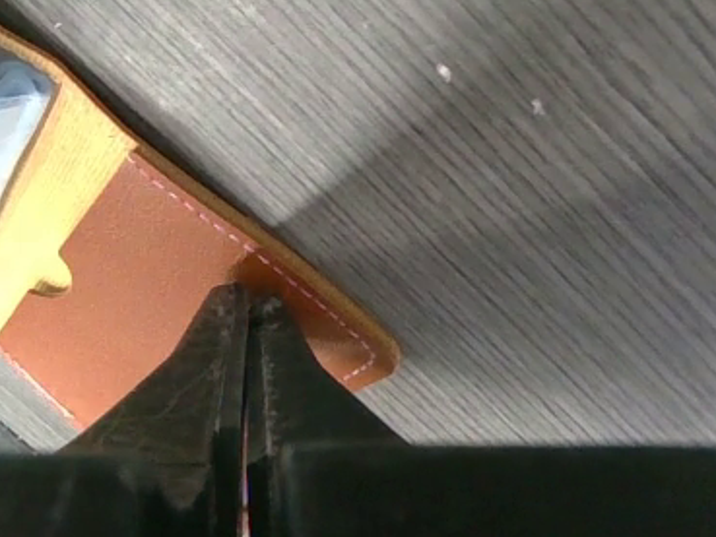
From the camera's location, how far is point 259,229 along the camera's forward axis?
5.40 inches

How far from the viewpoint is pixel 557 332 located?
126 mm

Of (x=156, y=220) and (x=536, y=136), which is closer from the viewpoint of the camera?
(x=536, y=136)

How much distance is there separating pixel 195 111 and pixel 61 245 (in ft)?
0.165

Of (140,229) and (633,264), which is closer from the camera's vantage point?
(633,264)

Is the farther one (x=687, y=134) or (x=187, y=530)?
(x=687, y=134)

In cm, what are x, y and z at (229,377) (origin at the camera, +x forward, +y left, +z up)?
(10.1, 1.6, -1.3)

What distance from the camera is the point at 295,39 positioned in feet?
0.352

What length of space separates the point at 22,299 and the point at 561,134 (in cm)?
12.8

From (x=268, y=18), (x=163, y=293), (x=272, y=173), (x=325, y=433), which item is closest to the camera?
(x=325, y=433)

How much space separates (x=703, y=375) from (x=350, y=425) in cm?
5.8

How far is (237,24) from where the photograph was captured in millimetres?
110

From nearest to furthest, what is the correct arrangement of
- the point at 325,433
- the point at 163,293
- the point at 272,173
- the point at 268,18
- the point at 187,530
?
the point at 187,530
the point at 325,433
the point at 268,18
the point at 272,173
the point at 163,293

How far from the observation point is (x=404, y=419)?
161mm

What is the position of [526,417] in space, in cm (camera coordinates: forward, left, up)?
(14.4, -2.7, -2.4)

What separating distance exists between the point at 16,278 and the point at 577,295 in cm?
11.7

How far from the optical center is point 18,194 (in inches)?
6.05

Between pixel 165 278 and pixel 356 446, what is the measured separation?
4.77 inches

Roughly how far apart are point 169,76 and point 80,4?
0.67 inches

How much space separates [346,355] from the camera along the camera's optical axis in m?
0.147

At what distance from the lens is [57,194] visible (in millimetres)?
148

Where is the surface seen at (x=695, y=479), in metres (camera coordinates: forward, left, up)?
(0.036, -0.013, -0.008)

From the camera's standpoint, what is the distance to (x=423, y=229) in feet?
0.402
